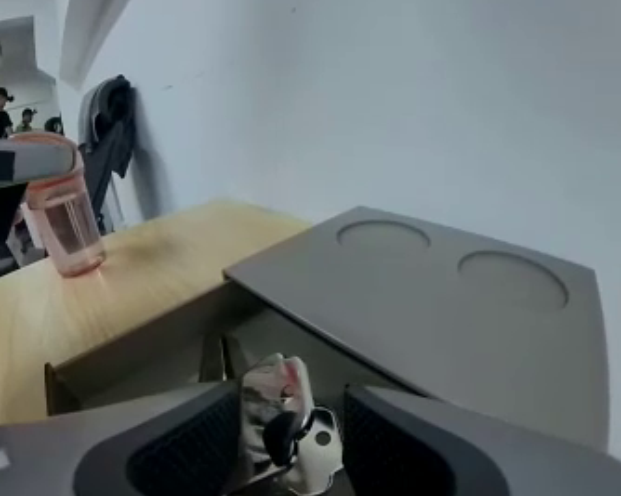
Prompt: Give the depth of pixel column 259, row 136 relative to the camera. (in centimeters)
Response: 42.2

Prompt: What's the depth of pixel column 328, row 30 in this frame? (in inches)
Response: 10.8

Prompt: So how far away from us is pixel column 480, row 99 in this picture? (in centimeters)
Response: 20.6

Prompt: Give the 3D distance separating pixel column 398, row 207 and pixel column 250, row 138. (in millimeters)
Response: 275

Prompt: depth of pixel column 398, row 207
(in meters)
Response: 0.300

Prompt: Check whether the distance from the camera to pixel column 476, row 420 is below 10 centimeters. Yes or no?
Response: yes

